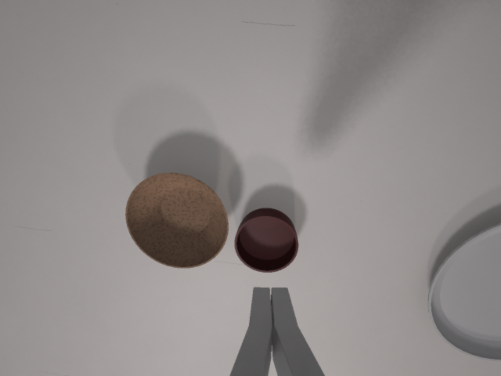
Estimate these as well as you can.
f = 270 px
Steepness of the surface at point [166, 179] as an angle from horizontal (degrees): 53 deg
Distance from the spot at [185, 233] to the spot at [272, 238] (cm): 8 cm
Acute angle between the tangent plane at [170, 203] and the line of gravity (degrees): 90 deg
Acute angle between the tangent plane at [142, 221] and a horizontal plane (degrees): 52 deg
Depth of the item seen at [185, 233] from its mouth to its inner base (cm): 2 cm
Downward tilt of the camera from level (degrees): 71 deg
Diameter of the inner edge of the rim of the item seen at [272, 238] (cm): 5 cm
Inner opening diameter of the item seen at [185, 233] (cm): 8 cm
